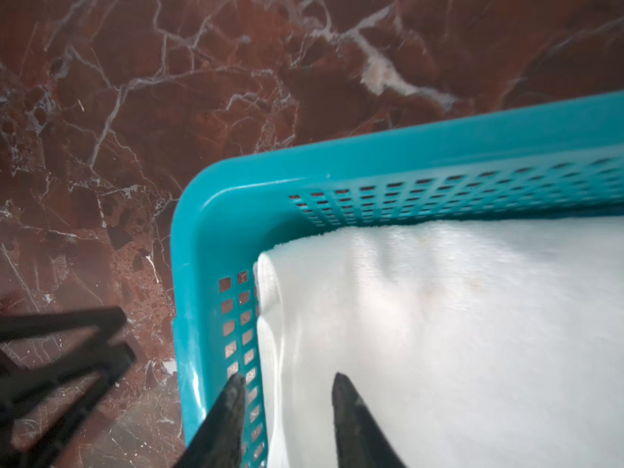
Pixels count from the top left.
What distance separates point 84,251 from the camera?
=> Roughly 25.4 cm.
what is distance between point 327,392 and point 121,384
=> Roughly 24.4 cm.
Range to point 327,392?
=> Roughly 15.0 cm.
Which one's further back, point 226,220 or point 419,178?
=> Point 226,220.
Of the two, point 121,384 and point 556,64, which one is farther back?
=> Point 121,384.
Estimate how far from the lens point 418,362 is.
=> Roughly 15.6 cm.
